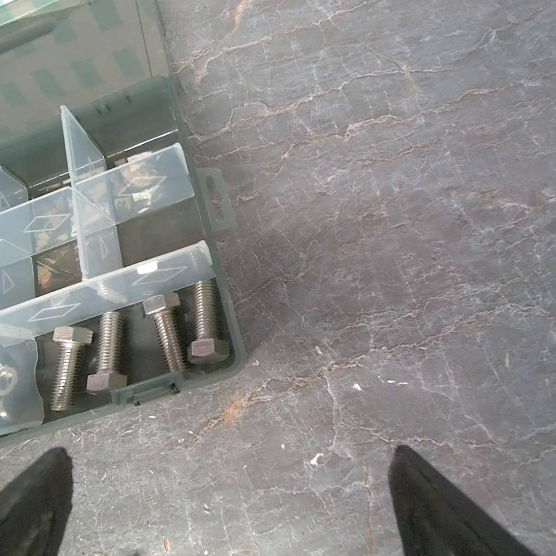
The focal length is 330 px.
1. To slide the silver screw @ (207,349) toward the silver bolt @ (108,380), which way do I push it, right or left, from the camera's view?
Left.
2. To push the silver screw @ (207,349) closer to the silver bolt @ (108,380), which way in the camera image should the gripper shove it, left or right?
Left.
